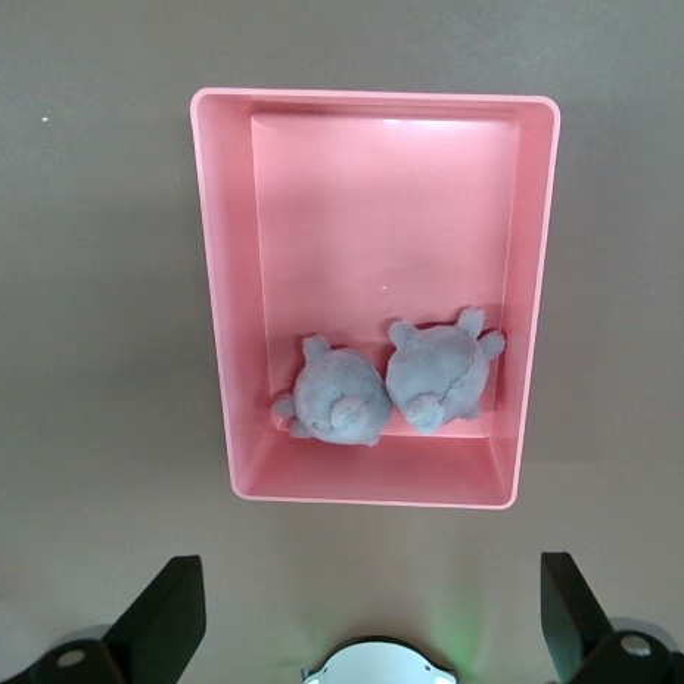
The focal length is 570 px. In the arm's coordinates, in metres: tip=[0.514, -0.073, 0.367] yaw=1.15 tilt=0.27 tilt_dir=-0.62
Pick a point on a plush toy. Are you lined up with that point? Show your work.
Plush toy: pixel (438, 369)
Going straight down, the gripper lands at: (415, 269)
Gap right in the picture ≈ 0.021 m
Gap up in the picture ≈ -0.068 m
Picture right, in the arm's axes = (cos(yaw), sin(yaw)) = (cos(1.15), sin(1.15)) = (0.408, 0.913)
Picture up, in the arm's axes = (-sin(yaw), cos(yaw)) = (-0.913, 0.408)
Move = gap right × picture right + gap up × picture up = 0.021 × (0.408, 0.913) + (-0.068) × (-0.913, 0.408) = (0.071, -0.009) m
Target = tip + move = (0.514, -0.073) + (0.071, -0.009) = (0.585, -0.082) m
Length of the move = √(0.071² + (-0.009)²) = 0.072 m
Lined up (within 0.02 m)? 0.072 ≥ 0.02, so no
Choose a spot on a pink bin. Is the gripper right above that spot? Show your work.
Pink bin: pixel (358, 210)
Going straight down, the gripper lands at: (415, 269)
Gap right in the picture ≈ -0.047 m
Gap up in the picture ≈ 0.052 m
Picture right, in the arm's axes = (cos(yaw), sin(yaw)) = (cos(1.15), sin(1.15)) = (0.408, 0.913)
Picture up, in the arm's axes = (-sin(yaw), cos(yaw)) = (-0.913, 0.408)
Move = gap right × picture right + gap up × picture up = -0.047 × (0.408, 0.913) + 0.052 × (-0.913, 0.408) = (-0.067, -0.022) m
Target = tip + move = (0.514, -0.073) + (-0.067, -0.022) = (0.447, -0.095) m
Length of the move = √((-0.067)² + (-0.022)²) = 0.071 m
Lined up (within 0.02 m)? 0.071 ≥ 0.02, so no
